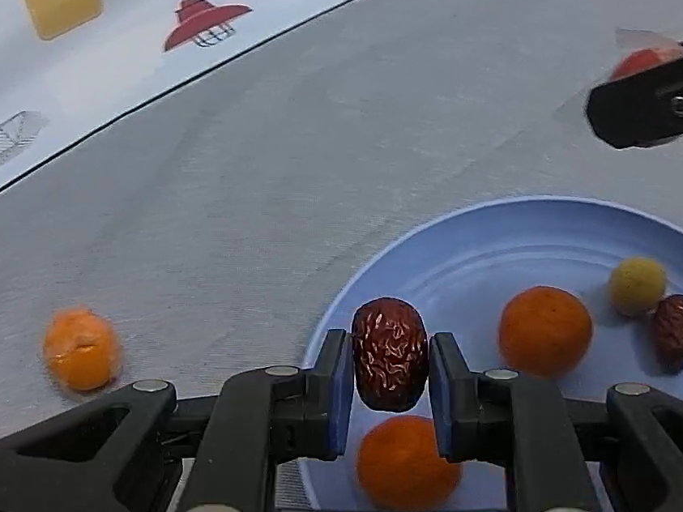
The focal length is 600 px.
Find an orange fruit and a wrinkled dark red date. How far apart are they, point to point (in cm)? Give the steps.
Orange fruit: pixel (80, 343), depth ~ 23.7 cm
Wrinkled dark red date: pixel (391, 347), depth ~ 14.2 cm
Offset in the image plane ~ 14.2 cm
Depth offset = 23.7 - 14.2 = 9.5 cm
Distance = sqrt(offset in the image plane**2 + depth offset**2) = sqrt(14.2**2 + 9.5**2) = 17.1 cm
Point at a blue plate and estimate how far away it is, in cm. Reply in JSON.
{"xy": [458, 266], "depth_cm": 27.2}
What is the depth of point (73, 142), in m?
0.38
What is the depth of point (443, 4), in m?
0.46
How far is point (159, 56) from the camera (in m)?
0.45
